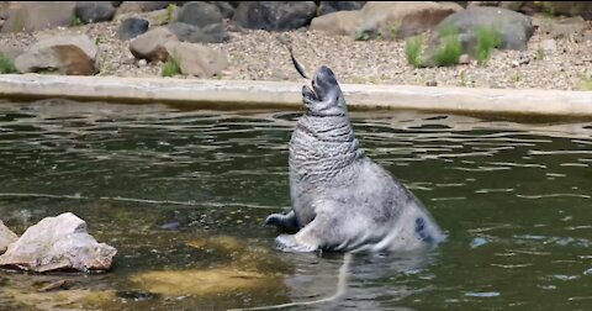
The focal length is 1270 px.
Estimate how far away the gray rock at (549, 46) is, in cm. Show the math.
Endpoints: (539, 45), (557, 45)
Actual span ≈ 20.4 cm
Span in the image = 557 - 539 = 18 px
Depth = focal length · actual span / span in the image = 1270 · 20.4 / 18 = 1439.3 cm
